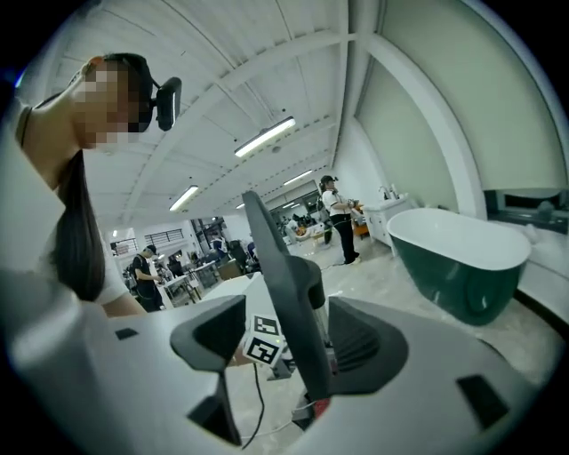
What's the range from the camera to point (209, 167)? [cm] About 259.7 cm
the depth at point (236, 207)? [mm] About 4716 mm
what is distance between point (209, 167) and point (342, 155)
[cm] About 367.3 cm
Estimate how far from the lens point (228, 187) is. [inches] About 159.3 in
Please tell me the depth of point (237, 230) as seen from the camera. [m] About 4.787 m
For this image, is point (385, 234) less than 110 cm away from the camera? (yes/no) No
